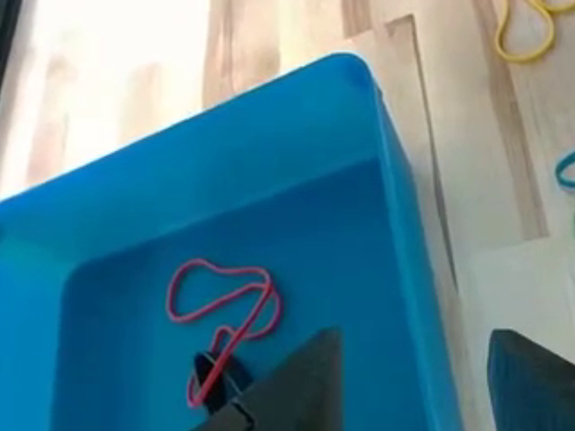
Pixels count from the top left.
Along the viewing direction, how far away is the surface at (13, 347)? Measure in cm.
Answer: 34.4
Seen from the camera, which is farther off, the surface at (406, 202) or the surface at (304, 324)?
Answer: surface at (304, 324)
What distance is the surface at (392, 245) from the camera at? Measure in cm.
Answer: 27.5
Distance of the surface at (60, 0) from the lens? Measure in cm.
Answer: 54.7
At what distance from the camera does the surface at (160, 390) appear? Measure in cm.
Answer: 31.0
depth of the surface at (421, 158)
Measure in cm.
Answer: 28.8
Report the point-to-point distance between the surface at (392, 245) and the surface at (160, 390). Measure in cm.
Answer: 14.4
